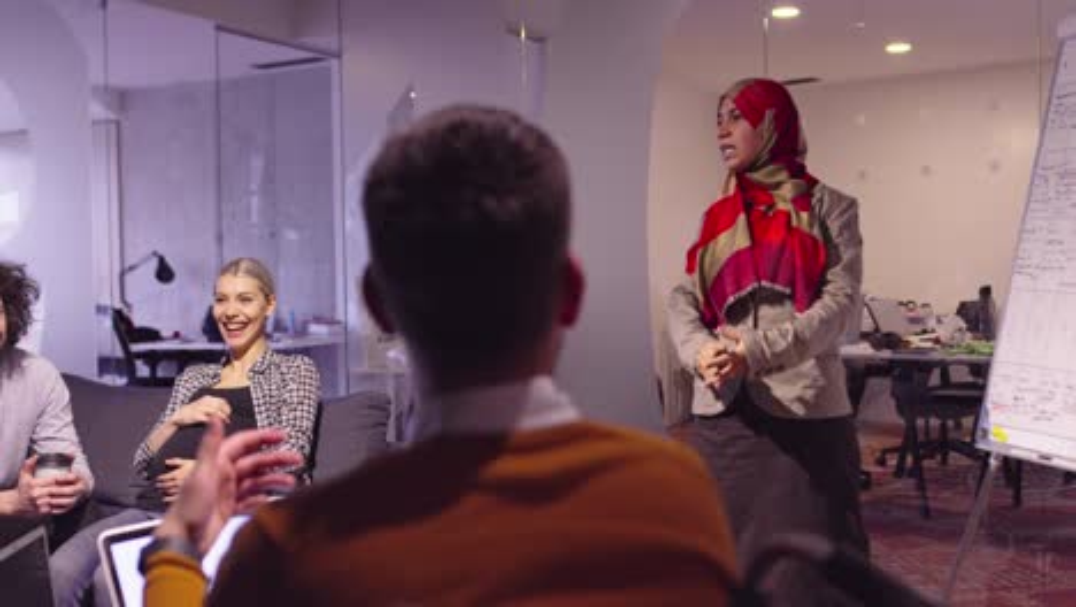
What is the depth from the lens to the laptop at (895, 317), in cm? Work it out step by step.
Opposite edges: (863, 317), (921, 326)
Real size across the line of sight ≈ 20.3 cm
Size in pixels = sqrt((921 - 863)^2 + (326 - 317)^2) = 59 px
Focal length ≈ 1130 px
Depth = focal length * real size / size in pixels = 1130 * 20.3 / 59 = 388.8 cm
